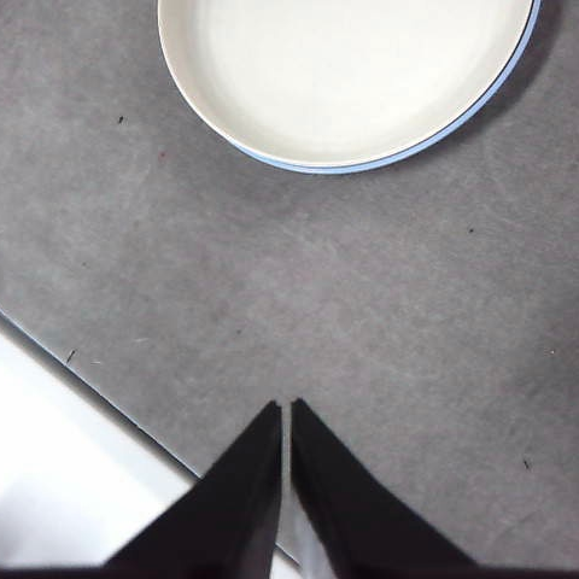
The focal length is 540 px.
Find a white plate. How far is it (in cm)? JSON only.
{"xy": [315, 85], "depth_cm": 32.4}
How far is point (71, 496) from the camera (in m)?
0.33
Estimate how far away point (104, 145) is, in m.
0.37
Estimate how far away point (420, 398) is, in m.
0.28
